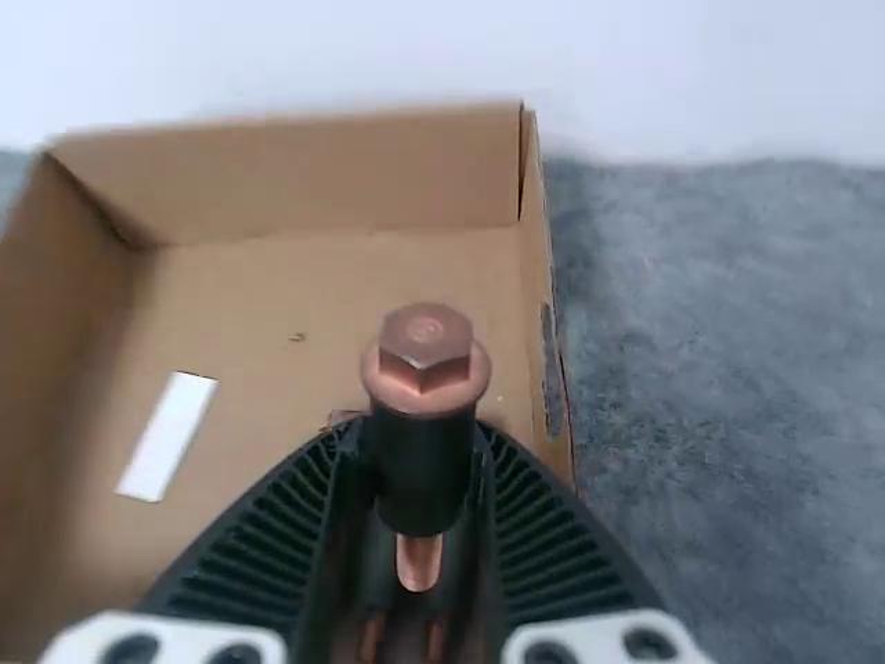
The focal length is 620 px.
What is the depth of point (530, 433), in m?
0.23
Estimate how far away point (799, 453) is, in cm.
22.9
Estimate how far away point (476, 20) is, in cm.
26.0
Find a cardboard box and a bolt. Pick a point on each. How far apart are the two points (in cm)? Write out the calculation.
Cardboard box: pixel (241, 255), depth ≈ 29.1 cm
Bolt: pixel (425, 342), depth ≈ 10.0 cm
Offset in the image plane ≈ 10.2 cm
Depth offset = 29.1 - 10.0 = 19.1 cm
Total distance = sqrt(offset in the image plane^2 + depth offset^2) = sqrt(10.2^2 + 19.1^2) = 21.7 cm
